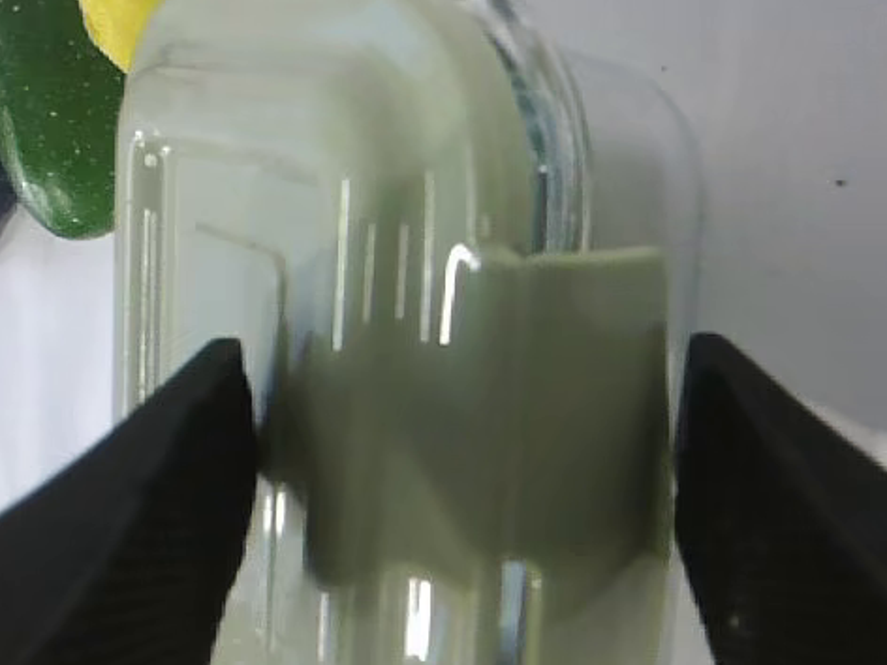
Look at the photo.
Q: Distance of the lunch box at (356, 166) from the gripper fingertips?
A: 1.4 inches.
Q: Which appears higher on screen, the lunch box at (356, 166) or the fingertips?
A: The lunch box at (356, 166).
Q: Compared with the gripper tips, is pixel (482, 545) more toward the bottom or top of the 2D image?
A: Bottom.
